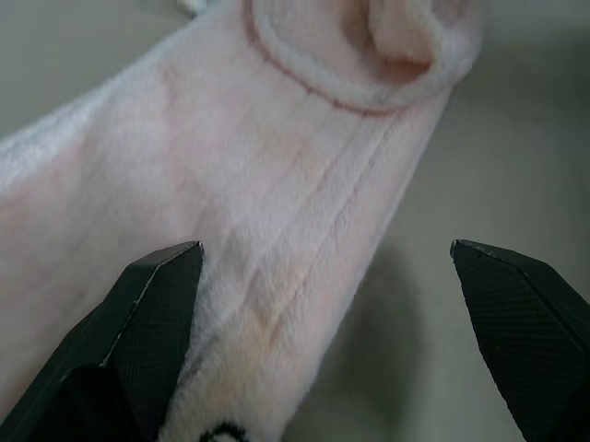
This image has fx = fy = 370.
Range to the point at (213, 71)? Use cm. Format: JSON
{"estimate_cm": 13.8}
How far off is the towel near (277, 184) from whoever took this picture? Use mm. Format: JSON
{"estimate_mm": 116}
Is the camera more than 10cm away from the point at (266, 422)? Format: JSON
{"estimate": false}
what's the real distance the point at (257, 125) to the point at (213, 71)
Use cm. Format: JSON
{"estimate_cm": 3.0}
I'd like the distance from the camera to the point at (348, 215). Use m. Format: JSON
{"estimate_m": 0.119}
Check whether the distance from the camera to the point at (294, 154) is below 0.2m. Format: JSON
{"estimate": true}
